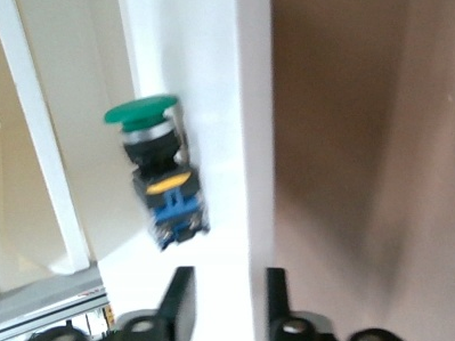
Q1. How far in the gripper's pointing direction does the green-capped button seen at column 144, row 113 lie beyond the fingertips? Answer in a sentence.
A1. Moving straight along its axis, the tool tip reaches the level of the green-capped button seen at column 144, row 113 after 78 mm.

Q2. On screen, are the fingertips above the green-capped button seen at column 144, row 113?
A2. No.

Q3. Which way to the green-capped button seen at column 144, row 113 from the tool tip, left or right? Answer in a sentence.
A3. To bring the tool in line with the green-capped button seen at column 144, row 113, nudge it left.

